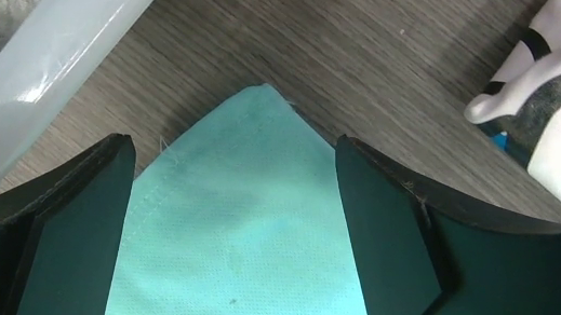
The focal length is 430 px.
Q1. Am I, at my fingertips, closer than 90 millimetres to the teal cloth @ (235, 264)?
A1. yes

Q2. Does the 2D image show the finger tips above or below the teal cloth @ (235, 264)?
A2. above

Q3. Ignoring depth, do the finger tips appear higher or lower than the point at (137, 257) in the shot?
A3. higher

